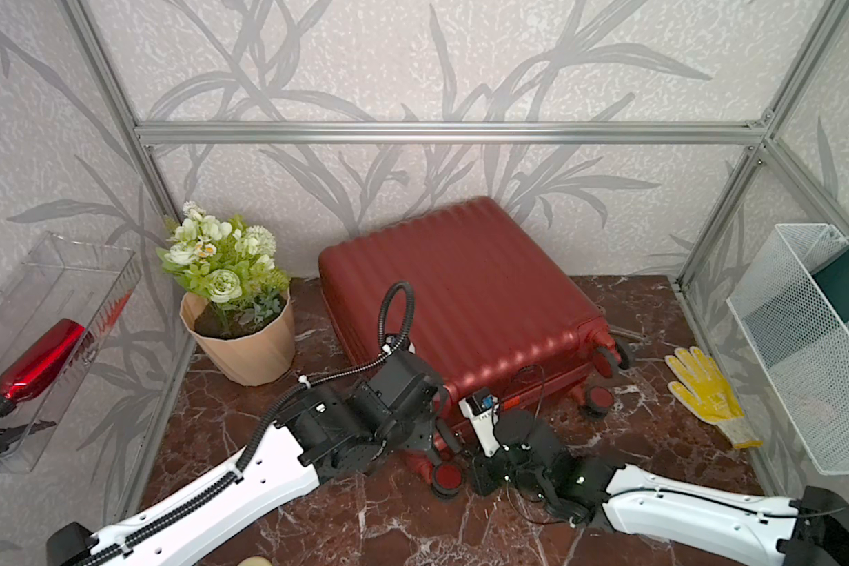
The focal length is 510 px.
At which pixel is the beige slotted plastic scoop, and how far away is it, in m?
(625, 311), 1.178 m
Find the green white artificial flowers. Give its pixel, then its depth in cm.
(244, 286), 86.2 cm
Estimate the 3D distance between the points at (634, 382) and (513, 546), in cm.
43.5
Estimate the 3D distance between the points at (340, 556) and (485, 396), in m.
0.373
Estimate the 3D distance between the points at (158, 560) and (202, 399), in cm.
67.0
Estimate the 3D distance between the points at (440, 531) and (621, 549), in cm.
30.1
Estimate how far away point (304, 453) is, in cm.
46.2
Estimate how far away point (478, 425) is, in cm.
74.1
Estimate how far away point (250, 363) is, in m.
0.963
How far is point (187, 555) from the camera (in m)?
0.423
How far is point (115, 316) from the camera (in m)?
0.748
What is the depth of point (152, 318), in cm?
106.8
